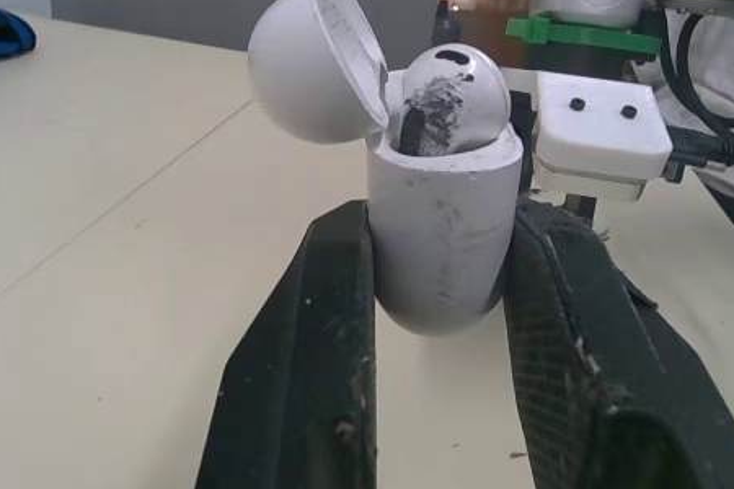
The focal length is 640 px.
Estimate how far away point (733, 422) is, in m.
0.060
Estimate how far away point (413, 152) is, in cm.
7.9
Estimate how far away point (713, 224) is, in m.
0.448
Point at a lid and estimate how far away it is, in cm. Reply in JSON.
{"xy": [317, 54], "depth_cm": 7.3}
